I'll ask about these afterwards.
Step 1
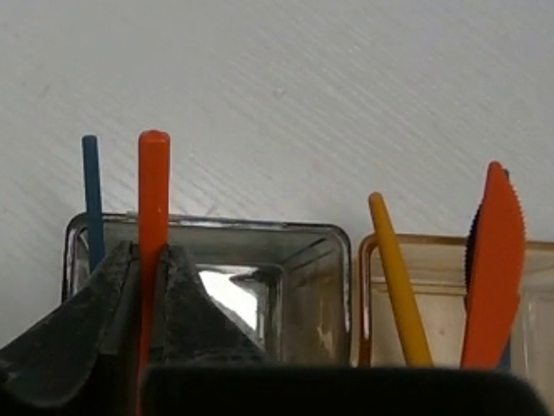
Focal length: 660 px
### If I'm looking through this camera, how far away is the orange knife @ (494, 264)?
About 7.5 inches

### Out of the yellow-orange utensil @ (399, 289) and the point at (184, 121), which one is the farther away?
The point at (184, 121)

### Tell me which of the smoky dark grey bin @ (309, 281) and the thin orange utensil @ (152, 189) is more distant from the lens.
The smoky dark grey bin

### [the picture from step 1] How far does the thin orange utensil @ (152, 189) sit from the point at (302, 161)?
About 5.4 inches

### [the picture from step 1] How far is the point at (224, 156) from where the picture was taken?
About 10.1 inches

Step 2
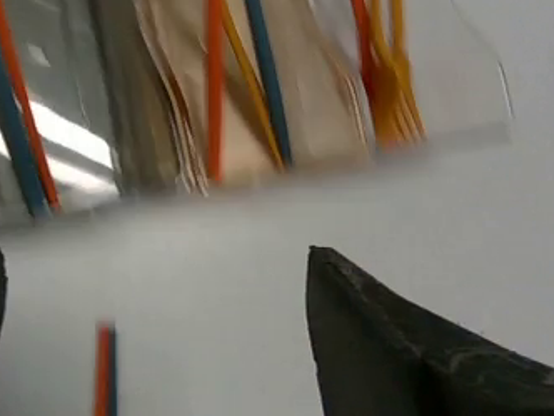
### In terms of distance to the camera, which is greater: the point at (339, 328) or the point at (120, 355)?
The point at (120, 355)

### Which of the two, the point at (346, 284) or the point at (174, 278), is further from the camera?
The point at (174, 278)

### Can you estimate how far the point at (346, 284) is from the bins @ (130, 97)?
About 7.9 inches

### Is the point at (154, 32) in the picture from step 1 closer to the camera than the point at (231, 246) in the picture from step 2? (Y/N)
Y

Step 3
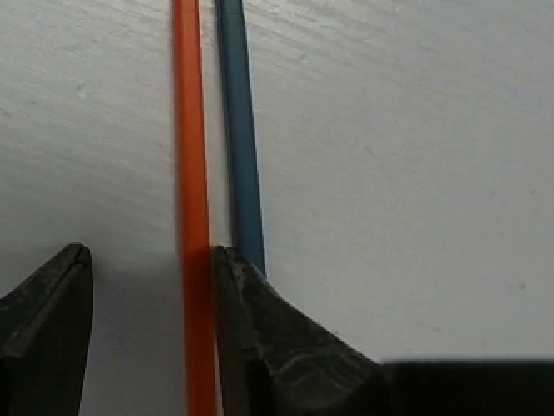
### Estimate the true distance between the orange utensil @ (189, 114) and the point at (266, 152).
About 0.8 inches

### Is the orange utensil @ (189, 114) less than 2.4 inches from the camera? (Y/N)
N

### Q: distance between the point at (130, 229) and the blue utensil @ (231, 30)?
About 2.0 inches

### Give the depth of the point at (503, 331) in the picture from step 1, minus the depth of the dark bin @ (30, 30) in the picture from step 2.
-3.9 inches

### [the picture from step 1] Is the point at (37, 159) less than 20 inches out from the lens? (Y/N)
Y

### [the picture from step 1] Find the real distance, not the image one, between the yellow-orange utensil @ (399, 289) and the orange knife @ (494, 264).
About 1.0 inches

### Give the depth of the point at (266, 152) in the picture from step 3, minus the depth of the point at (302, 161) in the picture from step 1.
-4.3 inches

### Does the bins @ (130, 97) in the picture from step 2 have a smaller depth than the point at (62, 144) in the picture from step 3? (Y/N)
N

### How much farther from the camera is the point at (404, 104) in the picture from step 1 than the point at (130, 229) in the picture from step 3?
5.1 inches

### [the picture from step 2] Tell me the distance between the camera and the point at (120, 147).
About 12.0 inches

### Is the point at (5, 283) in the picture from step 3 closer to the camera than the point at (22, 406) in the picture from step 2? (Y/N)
Y

